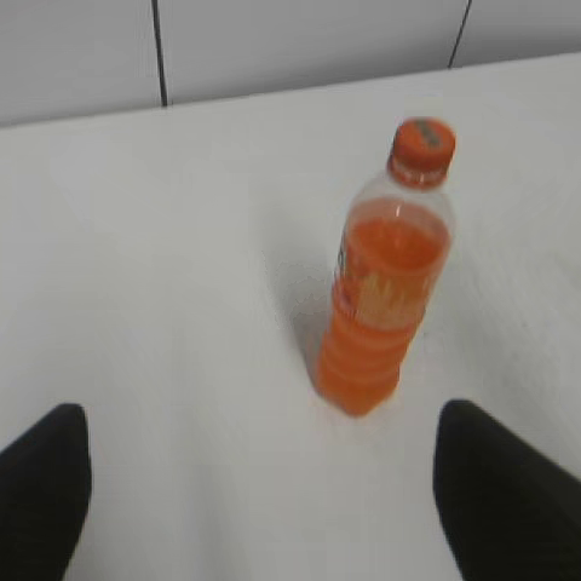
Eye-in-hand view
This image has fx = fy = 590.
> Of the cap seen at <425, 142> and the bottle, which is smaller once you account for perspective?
The cap
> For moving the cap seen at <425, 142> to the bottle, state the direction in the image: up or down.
Down
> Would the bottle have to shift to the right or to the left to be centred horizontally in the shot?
Left
